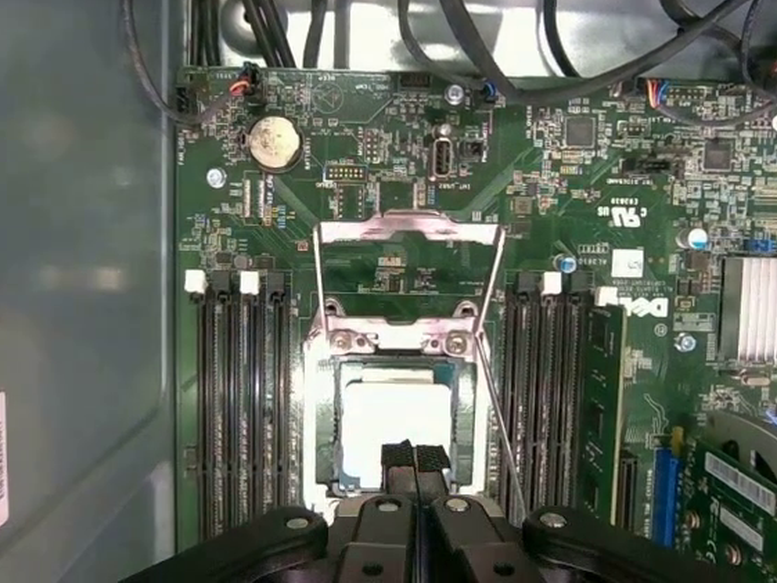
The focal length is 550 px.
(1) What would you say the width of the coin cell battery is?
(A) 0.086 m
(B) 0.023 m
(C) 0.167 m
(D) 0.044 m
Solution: B
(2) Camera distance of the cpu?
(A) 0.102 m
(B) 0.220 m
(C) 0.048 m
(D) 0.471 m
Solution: B
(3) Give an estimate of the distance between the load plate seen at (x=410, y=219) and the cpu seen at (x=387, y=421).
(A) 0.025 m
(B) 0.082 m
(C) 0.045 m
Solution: B
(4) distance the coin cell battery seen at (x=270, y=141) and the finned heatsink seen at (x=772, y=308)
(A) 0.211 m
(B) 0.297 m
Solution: A
